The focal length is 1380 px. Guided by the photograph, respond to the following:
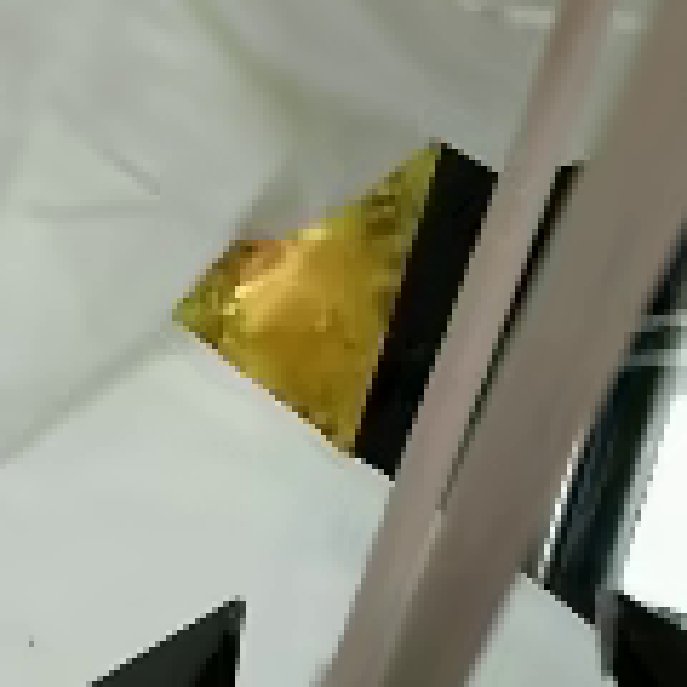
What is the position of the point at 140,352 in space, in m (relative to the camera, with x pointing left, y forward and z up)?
(0.040, 0.275, -0.002)

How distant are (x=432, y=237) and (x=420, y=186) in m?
0.01

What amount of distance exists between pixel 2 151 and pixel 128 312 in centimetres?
3.8

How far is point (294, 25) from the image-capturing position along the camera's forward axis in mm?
261

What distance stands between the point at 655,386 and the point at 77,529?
0.14 m

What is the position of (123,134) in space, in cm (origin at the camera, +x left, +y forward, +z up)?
(4.0, 25.8, 3.8)

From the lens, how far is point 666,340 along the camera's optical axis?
32.4 cm

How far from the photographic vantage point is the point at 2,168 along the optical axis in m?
0.25

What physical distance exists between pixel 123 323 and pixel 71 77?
0.05m

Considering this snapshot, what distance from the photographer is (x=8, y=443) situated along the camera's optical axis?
26.3 cm

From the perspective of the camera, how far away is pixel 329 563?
0.930ft

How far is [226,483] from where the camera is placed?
0.914 feet

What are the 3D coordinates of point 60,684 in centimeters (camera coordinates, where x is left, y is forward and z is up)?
(5.5, 26.3, -6.6)

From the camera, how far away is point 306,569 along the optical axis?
0.28 m

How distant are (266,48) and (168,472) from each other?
0.08 metres

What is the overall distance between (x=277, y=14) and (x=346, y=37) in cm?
1.4

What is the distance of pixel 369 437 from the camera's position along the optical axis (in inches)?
11.70

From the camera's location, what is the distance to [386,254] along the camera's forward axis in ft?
0.99
